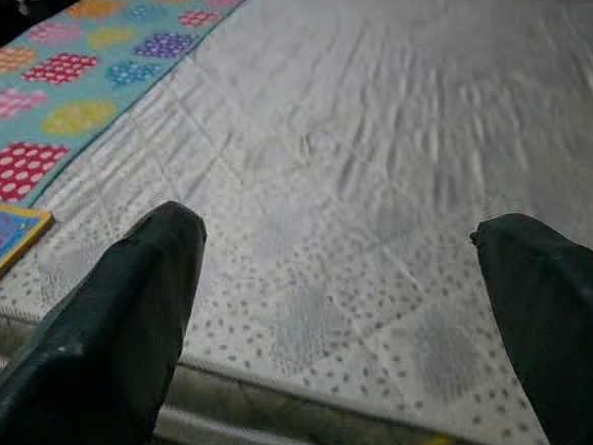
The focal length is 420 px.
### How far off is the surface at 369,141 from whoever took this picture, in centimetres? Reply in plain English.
Looking through the camera, the surface at 369,141 is about 72.2 cm away.

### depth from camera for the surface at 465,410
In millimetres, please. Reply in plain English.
From the viewpoint of this photo, the surface at 465,410 is 405 mm away.

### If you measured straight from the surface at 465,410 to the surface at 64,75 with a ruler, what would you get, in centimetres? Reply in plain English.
The straight-line distance between the surface at 465,410 and the surface at 64,75 is 100.8 cm.

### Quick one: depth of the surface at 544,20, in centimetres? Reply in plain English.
The depth of the surface at 544,20 is 109.2 cm.

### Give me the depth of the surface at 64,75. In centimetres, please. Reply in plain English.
The camera is separated from the surface at 64,75 by 94.3 cm.

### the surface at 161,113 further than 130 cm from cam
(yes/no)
No.

